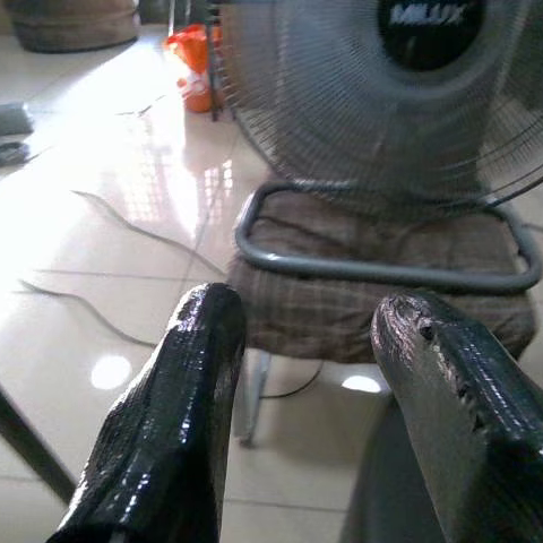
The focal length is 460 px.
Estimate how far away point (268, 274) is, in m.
0.586
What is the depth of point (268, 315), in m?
0.579
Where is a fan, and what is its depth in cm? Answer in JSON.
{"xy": [396, 110], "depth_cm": 47.6}
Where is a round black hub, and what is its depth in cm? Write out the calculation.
Pixel: (427, 34)
Endpoints: (381, 35), (476, 35)
Size in pixels = 476 - 381 = 95 px
True size ≈ 8.7 cm
Depth = focal length × true size / size in pixels = 460 × 8.7 / 95 = 42.1 cm
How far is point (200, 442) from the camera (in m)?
0.061
